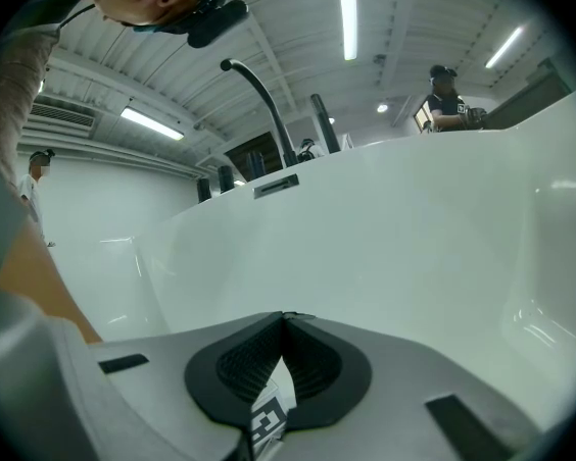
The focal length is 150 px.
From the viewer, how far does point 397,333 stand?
24.8 centimetres

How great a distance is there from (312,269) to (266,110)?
3.41 metres

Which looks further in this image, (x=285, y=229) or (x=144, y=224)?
(x=144, y=224)

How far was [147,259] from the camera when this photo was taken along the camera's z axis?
518 millimetres

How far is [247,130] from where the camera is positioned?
286.5cm

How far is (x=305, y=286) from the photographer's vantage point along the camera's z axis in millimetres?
318

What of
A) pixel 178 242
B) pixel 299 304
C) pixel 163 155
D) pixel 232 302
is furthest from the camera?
pixel 163 155

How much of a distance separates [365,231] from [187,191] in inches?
181.06

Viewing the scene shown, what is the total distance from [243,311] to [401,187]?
46.6cm

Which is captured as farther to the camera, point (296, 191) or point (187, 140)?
point (187, 140)

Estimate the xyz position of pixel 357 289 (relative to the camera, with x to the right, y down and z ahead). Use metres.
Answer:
(0.141, 0.117, 0.283)

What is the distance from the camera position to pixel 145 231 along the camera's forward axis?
245.6 cm

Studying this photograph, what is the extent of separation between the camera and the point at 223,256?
0.39 m

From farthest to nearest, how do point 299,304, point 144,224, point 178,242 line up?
point 144,224, point 178,242, point 299,304

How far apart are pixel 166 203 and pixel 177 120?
1885 millimetres

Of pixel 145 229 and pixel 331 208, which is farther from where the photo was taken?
pixel 145 229

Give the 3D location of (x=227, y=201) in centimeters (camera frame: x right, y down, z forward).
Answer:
(-15.7, -7.6, 37.9)

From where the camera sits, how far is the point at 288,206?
329mm

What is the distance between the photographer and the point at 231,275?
1.242 ft

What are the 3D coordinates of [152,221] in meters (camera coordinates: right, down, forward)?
(-2.892, -0.206, 2.648)

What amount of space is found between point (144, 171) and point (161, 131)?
1.37 m

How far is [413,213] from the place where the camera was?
252 mm

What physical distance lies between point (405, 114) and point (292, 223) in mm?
6113
